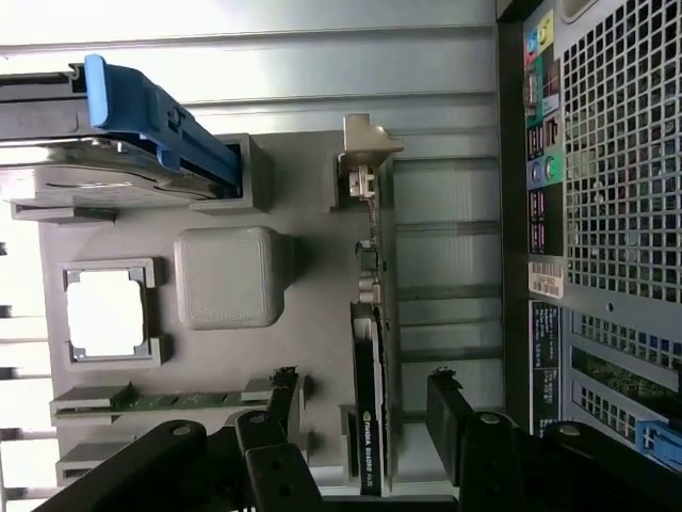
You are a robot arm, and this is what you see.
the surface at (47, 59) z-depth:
25.7 cm
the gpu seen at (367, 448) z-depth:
18.9 cm
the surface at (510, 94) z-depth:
23.9 cm
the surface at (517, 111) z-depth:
23.9 cm
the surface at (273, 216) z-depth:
25.6 cm
